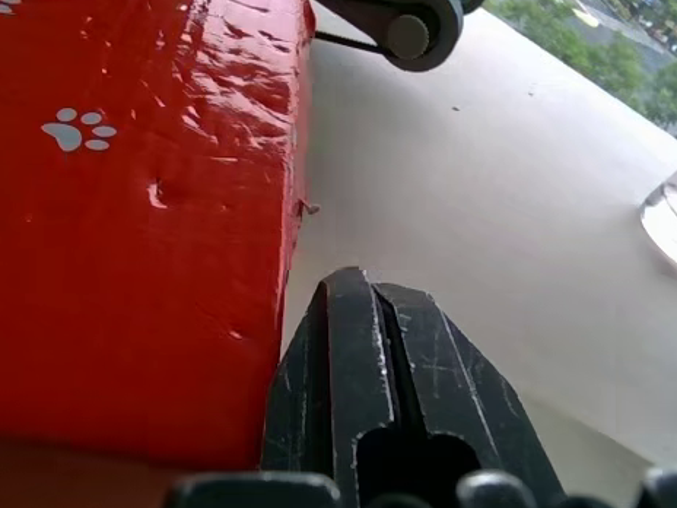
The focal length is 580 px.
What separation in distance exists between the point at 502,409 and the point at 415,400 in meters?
0.010

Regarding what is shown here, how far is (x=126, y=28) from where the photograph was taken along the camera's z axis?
12.0 cm

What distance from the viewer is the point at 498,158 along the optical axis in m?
0.349

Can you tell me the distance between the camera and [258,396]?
2.97 inches

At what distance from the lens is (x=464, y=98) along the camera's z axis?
1.249 ft

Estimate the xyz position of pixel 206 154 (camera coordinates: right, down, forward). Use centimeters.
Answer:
(-2.3, -1.8, 10.3)

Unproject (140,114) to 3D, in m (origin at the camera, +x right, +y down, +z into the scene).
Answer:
(-0.036, -0.025, 0.104)

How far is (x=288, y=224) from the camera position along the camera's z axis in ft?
0.326

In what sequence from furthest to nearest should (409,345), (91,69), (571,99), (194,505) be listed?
1. (571,99)
2. (91,69)
3. (409,345)
4. (194,505)

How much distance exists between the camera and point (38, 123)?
9.5cm

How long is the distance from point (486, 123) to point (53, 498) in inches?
13.52

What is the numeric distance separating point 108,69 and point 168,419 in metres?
0.072

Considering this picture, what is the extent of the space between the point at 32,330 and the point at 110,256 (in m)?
0.015

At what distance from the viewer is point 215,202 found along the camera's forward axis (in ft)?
0.314

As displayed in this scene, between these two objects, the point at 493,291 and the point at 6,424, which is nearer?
the point at 6,424

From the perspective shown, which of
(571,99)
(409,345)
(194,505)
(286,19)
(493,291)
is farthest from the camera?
(571,99)

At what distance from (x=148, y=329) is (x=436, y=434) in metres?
0.040

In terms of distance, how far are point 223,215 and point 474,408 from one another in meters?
0.050

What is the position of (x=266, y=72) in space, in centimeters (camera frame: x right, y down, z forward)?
(-1.6, -4.0, 12.8)

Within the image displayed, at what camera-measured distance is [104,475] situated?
73 mm

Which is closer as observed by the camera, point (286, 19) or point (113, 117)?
point (113, 117)

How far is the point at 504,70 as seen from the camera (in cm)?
45.3
